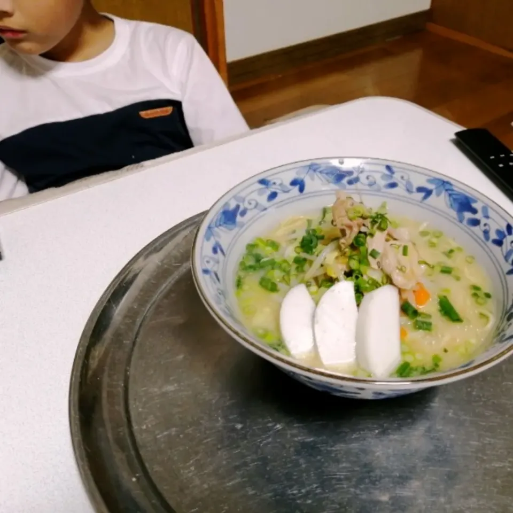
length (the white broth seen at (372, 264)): 15.4 centimeters
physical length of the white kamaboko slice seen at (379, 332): 5.0 centimeters
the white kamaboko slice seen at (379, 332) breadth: 2.5 centimeters
